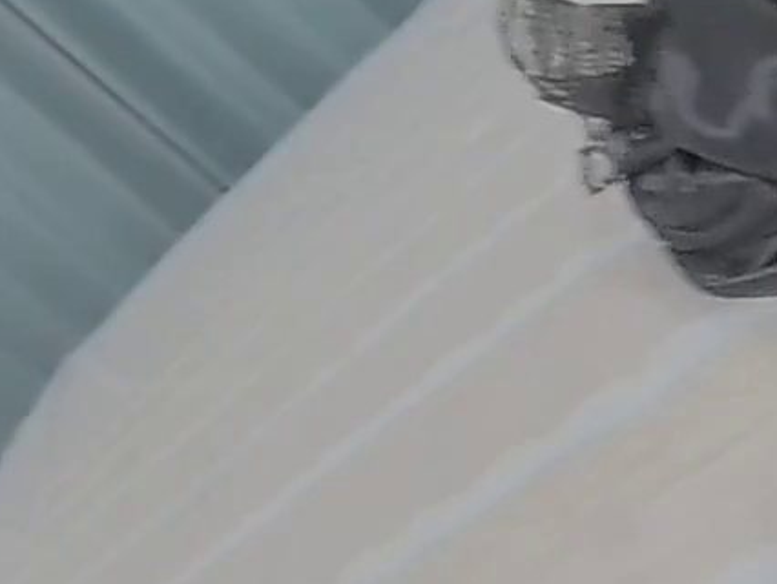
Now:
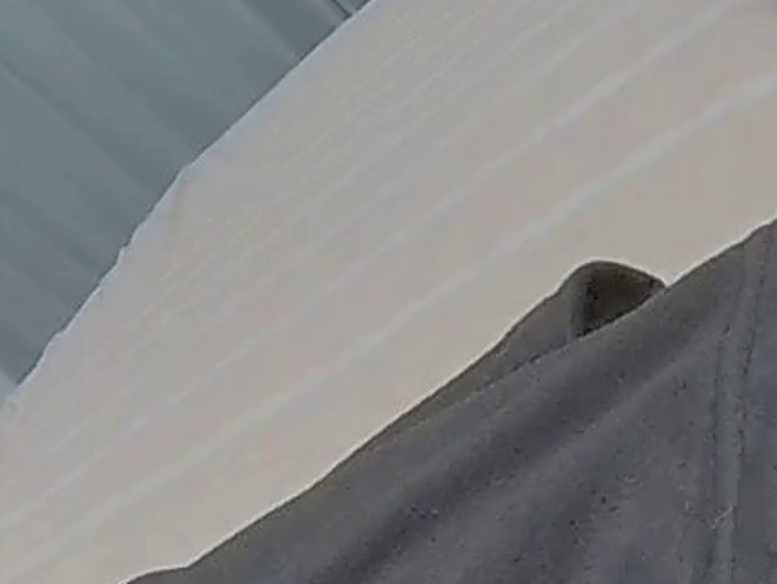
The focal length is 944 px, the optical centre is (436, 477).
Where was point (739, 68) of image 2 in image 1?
[602, 364]
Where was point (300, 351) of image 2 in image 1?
out of view
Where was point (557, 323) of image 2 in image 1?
out of view
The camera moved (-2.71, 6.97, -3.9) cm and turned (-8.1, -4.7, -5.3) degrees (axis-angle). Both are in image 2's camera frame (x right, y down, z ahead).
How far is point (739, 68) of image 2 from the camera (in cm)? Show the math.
Match in image 1: (602, 364)
Lens distortion: too large to triangulate
Depth ≈ 27.7 cm
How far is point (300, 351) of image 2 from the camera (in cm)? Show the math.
Match in image 1: out of view, so can't triangulate
Depth ≈ 41.9 cm
